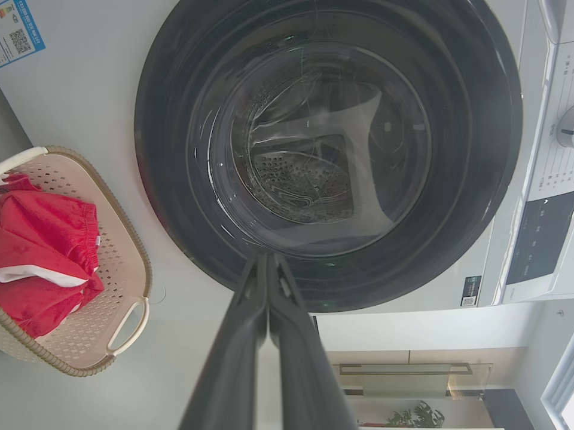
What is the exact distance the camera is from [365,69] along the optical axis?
1.070 ft

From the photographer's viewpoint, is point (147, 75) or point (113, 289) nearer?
point (147, 75)

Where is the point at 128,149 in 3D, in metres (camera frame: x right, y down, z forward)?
(-0.200, -0.083, 0.352)

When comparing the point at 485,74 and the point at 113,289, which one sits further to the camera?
the point at 113,289

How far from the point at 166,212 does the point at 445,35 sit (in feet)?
1.140

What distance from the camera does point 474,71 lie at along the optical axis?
275 mm

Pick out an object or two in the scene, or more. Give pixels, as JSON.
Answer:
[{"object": "door", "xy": [327, 149]}]

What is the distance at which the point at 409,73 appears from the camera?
1.025 feet

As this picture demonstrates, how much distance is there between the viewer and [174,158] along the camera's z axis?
34.0cm

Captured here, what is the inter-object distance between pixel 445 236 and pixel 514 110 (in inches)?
5.68

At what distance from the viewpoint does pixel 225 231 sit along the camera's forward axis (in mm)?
396

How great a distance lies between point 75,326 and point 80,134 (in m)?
0.257

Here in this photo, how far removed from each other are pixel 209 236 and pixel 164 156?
119 millimetres

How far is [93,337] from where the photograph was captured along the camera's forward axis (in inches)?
14.20

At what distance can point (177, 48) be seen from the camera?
28.0cm

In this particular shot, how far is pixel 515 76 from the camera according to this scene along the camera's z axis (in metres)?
0.269

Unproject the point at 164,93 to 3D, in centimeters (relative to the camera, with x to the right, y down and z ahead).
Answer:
(-13.1, -13.0, 30.1)

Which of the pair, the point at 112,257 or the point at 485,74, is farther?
the point at 112,257
